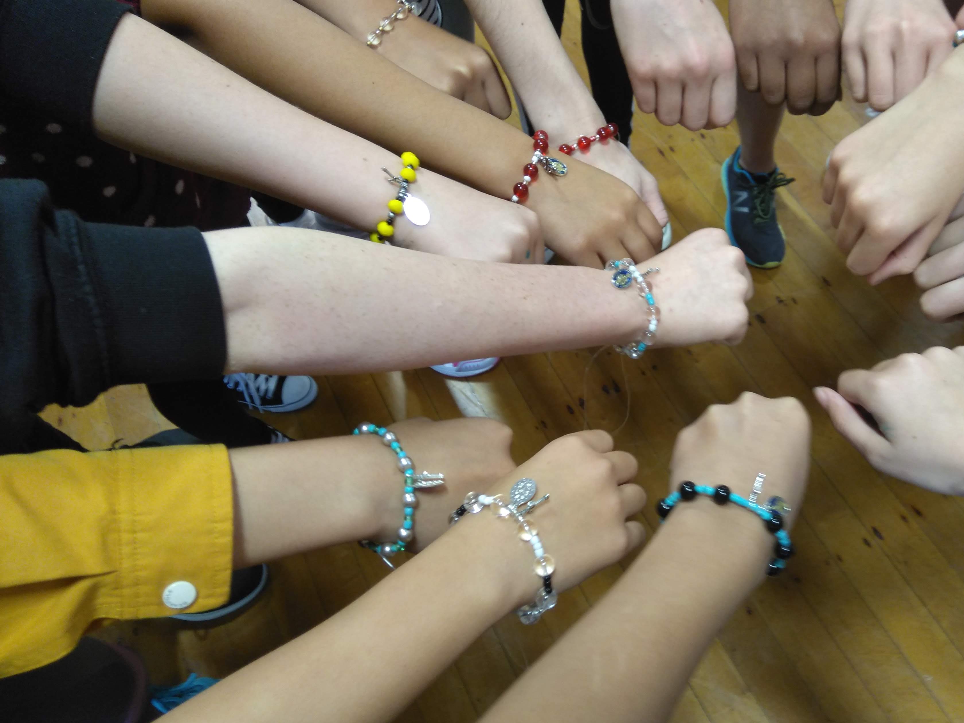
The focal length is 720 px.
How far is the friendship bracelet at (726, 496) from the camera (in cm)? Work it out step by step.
Opposite edges: (659, 500), (785, 566)
Physical size across the line of sight ≈ 7.1 cm
Apparent size = √((785 − 659)² + (566 − 500)²) = 142 px
Depth = focal length × physical size / apparent size = 720 × 7.1 / 142 = 36.0 cm
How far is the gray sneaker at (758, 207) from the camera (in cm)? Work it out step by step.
Opposite edges: (775, 167), (762, 268)
Physical size across the line of sight ≈ 19.9 cm
Apparent size = √((775 − 762)² + (268 − 167)²) = 102 px
Depth = focal length × physical size / apparent size = 720 × 19.9 / 102 = 140.5 cm
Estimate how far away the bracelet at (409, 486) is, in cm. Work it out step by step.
Opposite edges: (387, 429), (388, 567)
Physical size across the line of sight ≈ 7.3 cm
Apparent size = √((388 − 387)² + (567 − 429)²) = 138 px
Depth = focal length × physical size / apparent size = 720 × 7.3 / 138 = 38.1 cm
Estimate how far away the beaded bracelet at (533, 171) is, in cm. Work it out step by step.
Opposite edges: (544, 131), (517, 203)
Physical size across the line of sight ≈ 5.1 cm
Apparent size = √((544 − 517)² + (203 − 131)²) = 77 px
Depth = focal length × physical size / apparent size = 720 × 5.1 / 77 = 47.7 cm
